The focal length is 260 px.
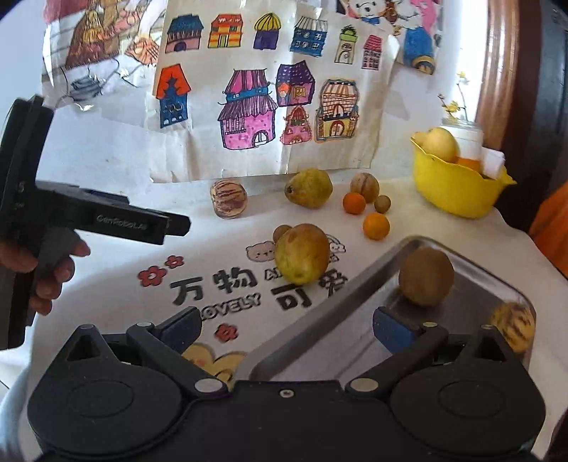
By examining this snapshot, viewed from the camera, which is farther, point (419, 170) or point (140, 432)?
point (419, 170)

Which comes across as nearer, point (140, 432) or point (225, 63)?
point (140, 432)

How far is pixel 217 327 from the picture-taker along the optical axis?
214 mm

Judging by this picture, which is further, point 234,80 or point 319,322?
point 234,80

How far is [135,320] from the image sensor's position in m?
0.208

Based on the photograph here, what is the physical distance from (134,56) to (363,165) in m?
0.415

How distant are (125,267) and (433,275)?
0.323 m

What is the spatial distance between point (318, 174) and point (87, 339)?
1.125ft

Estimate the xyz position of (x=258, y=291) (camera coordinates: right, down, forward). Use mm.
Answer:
(-27, 44, 252)

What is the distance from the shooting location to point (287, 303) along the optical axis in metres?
0.243

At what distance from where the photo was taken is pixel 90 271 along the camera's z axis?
0.804ft

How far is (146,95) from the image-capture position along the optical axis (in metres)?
0.256

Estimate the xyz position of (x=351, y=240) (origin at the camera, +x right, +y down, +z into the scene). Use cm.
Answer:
(8.3, -0.6, 33.0)

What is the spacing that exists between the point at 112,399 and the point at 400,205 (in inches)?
17.76

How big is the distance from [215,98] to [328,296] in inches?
10.79

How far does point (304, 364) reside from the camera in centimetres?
19.3

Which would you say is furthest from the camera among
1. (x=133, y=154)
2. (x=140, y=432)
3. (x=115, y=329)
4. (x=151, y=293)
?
(x=133, y=154)

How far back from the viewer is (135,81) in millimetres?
240

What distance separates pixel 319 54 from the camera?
307 millimetres

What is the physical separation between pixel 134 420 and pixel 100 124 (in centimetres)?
35.0

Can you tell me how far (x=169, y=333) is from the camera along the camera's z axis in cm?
9.2

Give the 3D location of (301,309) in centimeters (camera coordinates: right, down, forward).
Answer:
(1.3, 5.8, 23.8)

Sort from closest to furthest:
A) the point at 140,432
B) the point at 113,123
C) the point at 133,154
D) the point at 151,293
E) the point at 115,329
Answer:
1. the point at 140,432
2. the point at 115,329
3. the point at 151,293
4. the point at 113,123
5. the point at 133,154
